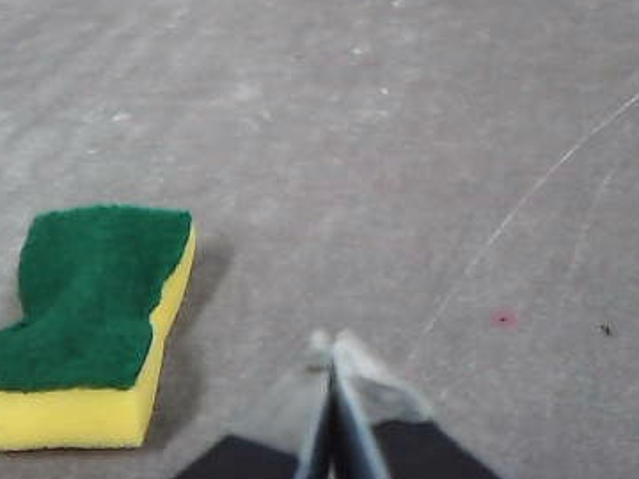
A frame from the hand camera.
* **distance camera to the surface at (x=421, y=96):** 46.0 centimetres
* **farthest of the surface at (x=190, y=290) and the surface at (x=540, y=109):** the surface at (x=540, y=109)
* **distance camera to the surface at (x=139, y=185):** 41.3 centimetres
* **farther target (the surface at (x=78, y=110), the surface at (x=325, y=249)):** the surface at (x=78, y=110)
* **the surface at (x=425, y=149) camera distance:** 41.2 centimetres
